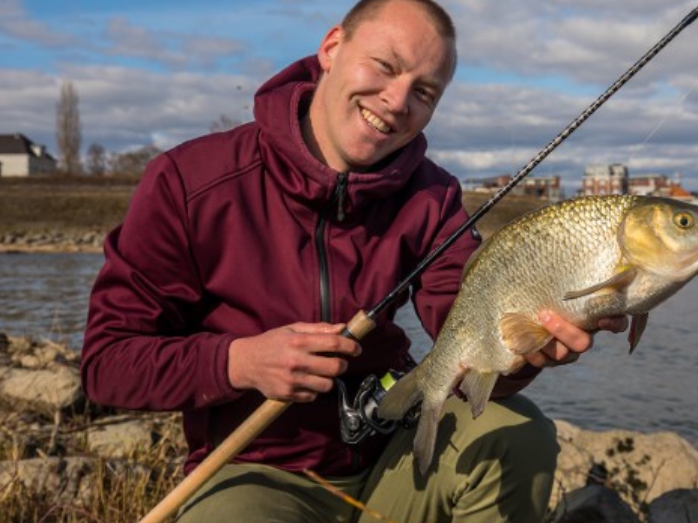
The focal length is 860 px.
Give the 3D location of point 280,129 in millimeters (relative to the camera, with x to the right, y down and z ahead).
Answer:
(-242, -470, 3074)

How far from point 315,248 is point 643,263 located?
3.78ft

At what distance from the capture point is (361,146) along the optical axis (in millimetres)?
3143

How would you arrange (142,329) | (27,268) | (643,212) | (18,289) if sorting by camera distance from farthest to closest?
1. (27,268)
2. (18,289)
3. (142,329)
4. (643,212)

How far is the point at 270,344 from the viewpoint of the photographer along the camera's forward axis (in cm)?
256

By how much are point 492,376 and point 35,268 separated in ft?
90.9

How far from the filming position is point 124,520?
14.1ft

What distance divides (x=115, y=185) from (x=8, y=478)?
2323 inches

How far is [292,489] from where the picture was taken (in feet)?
9.54

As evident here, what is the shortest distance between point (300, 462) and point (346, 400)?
291mm

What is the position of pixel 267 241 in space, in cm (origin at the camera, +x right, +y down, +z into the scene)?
(-28, -7, 303)

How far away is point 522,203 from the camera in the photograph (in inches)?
1922

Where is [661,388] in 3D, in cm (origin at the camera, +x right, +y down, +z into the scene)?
(365, 149, 983)

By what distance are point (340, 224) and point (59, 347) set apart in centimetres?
758

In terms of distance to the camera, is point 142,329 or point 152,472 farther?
point 152,472

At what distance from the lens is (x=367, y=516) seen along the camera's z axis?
9.93 feet

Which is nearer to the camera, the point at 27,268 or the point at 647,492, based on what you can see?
the point at 647,492

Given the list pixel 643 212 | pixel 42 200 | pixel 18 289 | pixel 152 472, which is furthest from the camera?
pixel 42 200

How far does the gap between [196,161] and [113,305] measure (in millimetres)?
568

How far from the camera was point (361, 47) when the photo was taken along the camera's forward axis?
3.14m

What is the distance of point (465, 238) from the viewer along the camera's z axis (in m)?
3.31

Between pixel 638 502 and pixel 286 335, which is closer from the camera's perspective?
pixel 286 335

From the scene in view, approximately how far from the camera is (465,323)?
8.84ft
